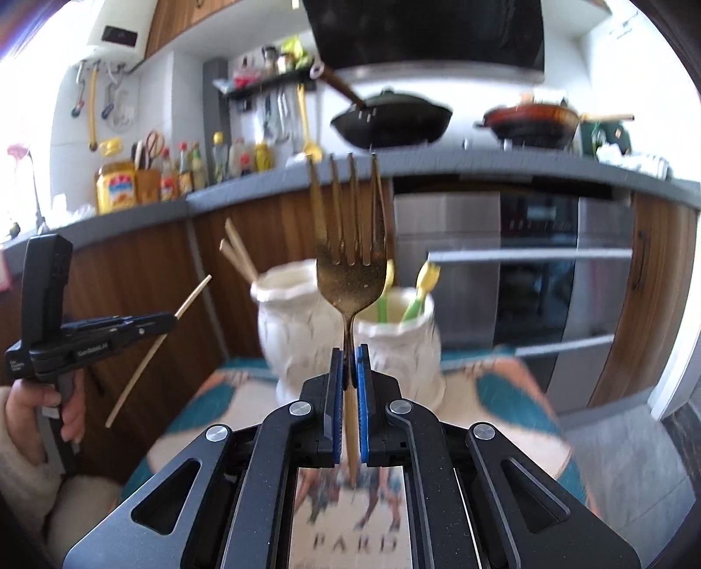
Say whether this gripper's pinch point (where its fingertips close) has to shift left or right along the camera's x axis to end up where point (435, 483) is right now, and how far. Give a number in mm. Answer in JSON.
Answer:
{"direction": "right", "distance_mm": 18}

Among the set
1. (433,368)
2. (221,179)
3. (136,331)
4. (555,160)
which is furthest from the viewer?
(221,179)

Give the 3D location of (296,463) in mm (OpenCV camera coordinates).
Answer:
(-16, 51, 65)

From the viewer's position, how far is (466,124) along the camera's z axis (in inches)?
32.39

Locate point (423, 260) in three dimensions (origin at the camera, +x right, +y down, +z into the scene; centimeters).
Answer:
(13.6, -5.3, 49.1)

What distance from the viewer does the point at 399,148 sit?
65.0 centimetres

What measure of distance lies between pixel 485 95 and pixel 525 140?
40.3cm

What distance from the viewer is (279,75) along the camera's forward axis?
77.5 cm

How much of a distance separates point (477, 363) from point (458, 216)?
10.62 inches

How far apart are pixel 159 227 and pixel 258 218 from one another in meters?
0.232

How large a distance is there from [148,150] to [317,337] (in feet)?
3.531

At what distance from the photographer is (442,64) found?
706mm

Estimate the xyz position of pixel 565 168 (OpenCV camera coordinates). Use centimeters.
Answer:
(39.5, -22.2, 34.2)

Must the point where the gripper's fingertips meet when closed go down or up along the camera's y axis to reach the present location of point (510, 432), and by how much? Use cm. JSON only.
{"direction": "down", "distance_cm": 10.2}

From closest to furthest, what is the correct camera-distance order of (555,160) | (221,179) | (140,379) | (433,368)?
(433,368)
(555,160)
(140,379)
(221,179)

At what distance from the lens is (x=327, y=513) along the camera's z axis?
160 mm

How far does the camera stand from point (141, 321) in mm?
179

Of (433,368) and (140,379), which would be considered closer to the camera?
(433,368)

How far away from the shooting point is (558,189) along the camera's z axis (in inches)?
16.66

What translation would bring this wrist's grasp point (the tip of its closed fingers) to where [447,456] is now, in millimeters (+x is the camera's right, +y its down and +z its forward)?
(24, 6, -73)

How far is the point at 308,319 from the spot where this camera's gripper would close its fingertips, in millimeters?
99

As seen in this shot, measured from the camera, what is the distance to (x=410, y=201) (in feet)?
1.504

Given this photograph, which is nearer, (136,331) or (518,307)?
(136,331)

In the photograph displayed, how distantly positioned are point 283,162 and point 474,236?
2.800ft

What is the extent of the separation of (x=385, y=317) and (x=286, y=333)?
9.5 centimetres

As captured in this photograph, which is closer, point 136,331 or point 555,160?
point 136,331

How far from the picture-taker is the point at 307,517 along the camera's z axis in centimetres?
15.6
